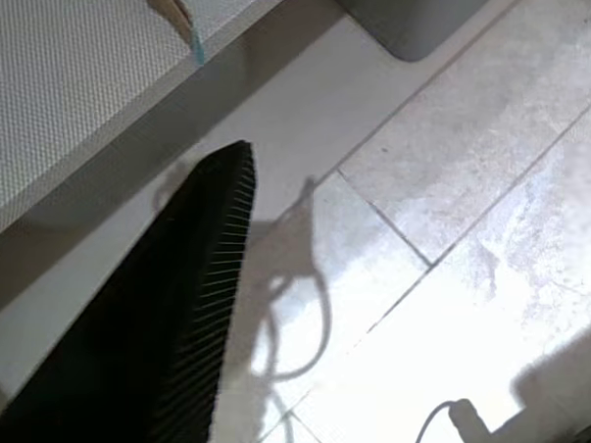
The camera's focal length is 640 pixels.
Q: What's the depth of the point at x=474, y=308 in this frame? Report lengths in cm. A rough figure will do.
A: It's roughly 66 cm from the lens.
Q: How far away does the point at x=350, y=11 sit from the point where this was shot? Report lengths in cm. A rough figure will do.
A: The depth is 65 cm.
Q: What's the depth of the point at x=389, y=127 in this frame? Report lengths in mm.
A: Depth: 689 mm.
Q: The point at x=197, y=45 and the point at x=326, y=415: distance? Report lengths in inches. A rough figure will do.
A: About 19 in, straight-line.
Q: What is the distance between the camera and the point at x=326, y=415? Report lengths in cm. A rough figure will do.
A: Around 65 cm.
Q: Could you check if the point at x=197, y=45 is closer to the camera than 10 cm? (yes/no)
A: no
